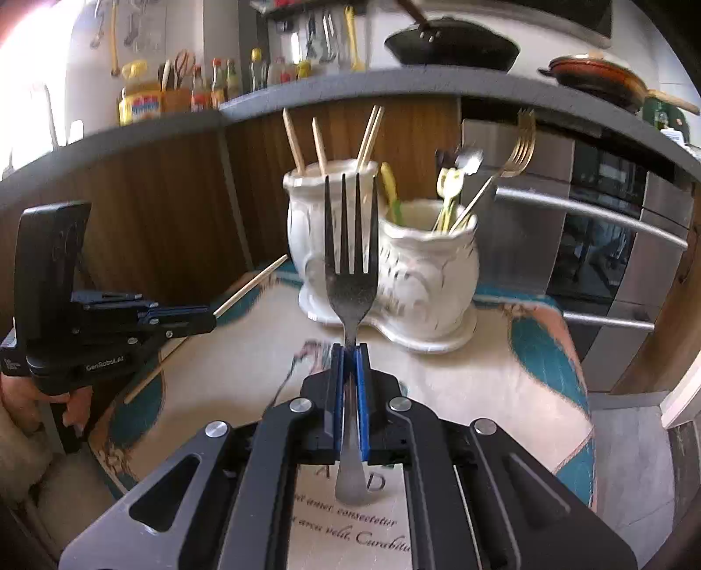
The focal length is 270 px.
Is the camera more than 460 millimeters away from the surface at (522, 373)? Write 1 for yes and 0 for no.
0

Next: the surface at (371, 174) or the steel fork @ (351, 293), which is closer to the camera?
steel fork @ (351, 293)

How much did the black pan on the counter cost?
Can't tell from the photo.

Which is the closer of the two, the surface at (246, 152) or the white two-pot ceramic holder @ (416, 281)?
white two-pot ceramic holder @ (416, 281)

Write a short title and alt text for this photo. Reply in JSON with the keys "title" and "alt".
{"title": "Gripper in a Kitchen", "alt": "A black gripper holds a fork upright in a kitchen, with a white utensil holder behind it and a second gripper holding a thin stick on the left."}

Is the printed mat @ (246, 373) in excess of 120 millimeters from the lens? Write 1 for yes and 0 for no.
1

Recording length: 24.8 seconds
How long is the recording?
The recording is 24.8 seconds long.

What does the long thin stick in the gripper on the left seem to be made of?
It seems to be made of wood or bamboo.

